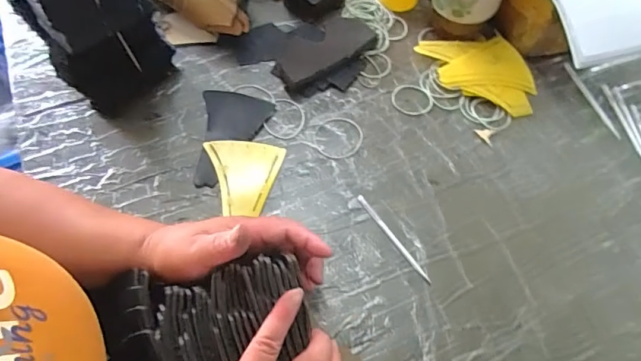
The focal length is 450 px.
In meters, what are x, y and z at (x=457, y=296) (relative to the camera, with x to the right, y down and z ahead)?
(0.128, 0.108, 0.419)

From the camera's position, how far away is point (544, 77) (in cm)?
54.3

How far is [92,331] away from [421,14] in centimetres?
53.3

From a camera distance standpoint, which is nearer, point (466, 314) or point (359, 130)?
point (466, 314)

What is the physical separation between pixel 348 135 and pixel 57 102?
0.333 m

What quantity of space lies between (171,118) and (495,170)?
36.5cm

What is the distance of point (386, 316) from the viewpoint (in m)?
0.410

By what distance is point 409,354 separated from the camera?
0.394 metres

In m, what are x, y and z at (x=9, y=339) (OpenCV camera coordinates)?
(-0.162, 0.083, 0.233)

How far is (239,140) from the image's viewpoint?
19.35 inches

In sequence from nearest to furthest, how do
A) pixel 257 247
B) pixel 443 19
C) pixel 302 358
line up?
pixel 302 358, pixel 257 247, pixel 443 19

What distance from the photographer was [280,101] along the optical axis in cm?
52.4

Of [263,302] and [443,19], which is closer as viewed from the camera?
[263,302]

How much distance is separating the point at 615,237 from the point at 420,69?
0.906ft

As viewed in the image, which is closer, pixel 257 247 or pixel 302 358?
pixel 302 358

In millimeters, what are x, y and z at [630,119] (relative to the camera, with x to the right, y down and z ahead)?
(355, -70, 515)

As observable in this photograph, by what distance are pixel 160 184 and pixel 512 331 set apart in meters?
0.370

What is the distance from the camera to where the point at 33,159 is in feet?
1.548

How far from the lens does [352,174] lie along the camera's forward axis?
48.2cm

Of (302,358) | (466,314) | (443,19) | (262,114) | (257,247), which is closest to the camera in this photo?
(302,358)

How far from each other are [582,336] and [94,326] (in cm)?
39.9

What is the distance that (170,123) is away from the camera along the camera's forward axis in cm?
50.6

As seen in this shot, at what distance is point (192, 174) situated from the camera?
1.558 feet
